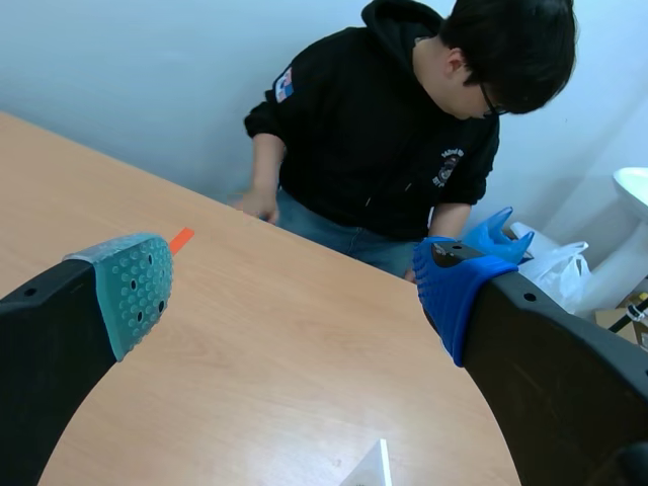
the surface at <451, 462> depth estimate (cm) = 46.4
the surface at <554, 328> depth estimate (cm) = 7.3
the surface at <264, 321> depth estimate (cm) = 53.7
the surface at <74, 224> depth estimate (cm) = 56.2
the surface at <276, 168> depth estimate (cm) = 86.7
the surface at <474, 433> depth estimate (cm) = 50.3
